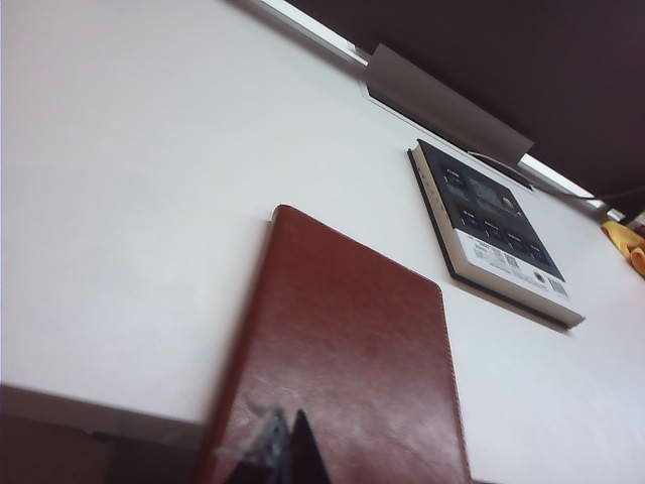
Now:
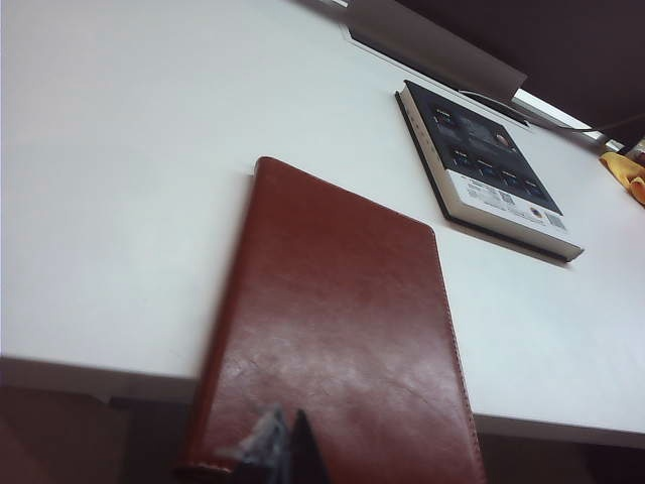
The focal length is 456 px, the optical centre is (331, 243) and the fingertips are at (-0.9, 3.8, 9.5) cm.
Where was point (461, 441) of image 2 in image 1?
out of view
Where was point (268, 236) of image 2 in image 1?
[283, 284]
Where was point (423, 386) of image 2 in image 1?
[425, 449]
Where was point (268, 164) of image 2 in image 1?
[286, 212]
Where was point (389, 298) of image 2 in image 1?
[396, 355]
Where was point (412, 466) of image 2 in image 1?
out of view
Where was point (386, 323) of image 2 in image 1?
[392, 380]
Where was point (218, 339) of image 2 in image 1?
[228, 386]
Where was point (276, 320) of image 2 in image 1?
[286, 370]
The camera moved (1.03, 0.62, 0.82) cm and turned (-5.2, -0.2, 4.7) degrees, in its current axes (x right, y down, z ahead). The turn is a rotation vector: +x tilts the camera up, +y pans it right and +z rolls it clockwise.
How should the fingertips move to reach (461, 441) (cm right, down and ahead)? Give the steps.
Match in image 1: out of view, so can't triangulate
Depth by eye ≈ 23.5 cm
Right of the camera = (x - centre x) · depth / focal length = (461 - 331) · 23.5 / 456 = 6.7 cm
Down from the camera = (y - centre y) · depth / focal length = (441 - 243) · 23.5 / 456 = 10.2 cm
Offset = (right, down, depth) - fingertips = (6.7, 10.2, 23.5) - (-0.9, 3.8, 9.5) = (7.6, 6.4, 14.0) cm
Between the fingers? no
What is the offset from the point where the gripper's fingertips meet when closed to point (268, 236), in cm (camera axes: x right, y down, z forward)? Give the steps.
Match in image 1: (283, 284)
Lens distortion: small
Corrected for the turn = (283, 284) rotated by (5.2, 0.2, -4.7) degrees = (287, 246)
Disparity in x = 287 - 268 = 19 px
Pixels from centre = 287 - 331 = -44 px
Depth = (focal length · move right - pixels from centre · move ahead) / disparity = (456 · 1.03 - (-44) · 0.82) / 19 = (469.68 - (-36.08)) / 19 = 505.76 / 19 = 26.6 cm
Right of the camera = (x - centre x) · depth / focal length = (268 - 331) · 26.6 / 456 = -3.7 cm
Down from the camera = (y - centre y) · depth / focal length = (236 - 243) · 26.6 / 456 = -0.4 cm
Offset = (right, down, depth) - fingertips = (-3.7, -0.4, 26.6) - (-0.9, 3.8, 9.5) = (-2.8, -4.2, 17.1) cm
Between the fingers? no
